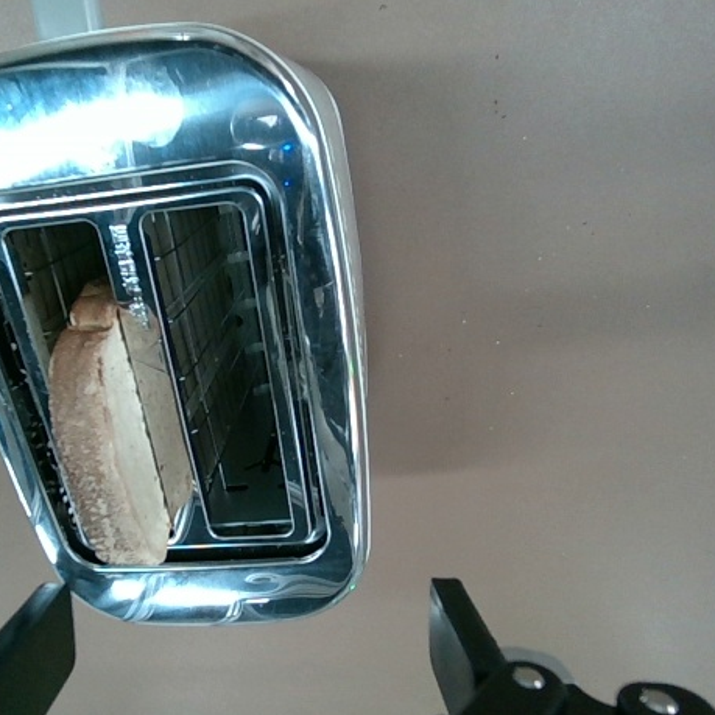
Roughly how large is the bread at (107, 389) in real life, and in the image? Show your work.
Real size ≈ 10.5 cm
Edge pixels: (84, 287), (148, 564)
Size in pixels = √((148 - 84)² + (564 - 287)²) = 284 px
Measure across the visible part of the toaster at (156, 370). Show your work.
Real size ≈ 23.9 cm
Edge pixels: (108, 32), (193, 622)
Size in pixels = √((193 - 108)² + (622 - 32)²) = 596 px
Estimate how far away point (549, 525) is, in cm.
46.3
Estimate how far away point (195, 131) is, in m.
0.191
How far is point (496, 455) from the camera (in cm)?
44.1
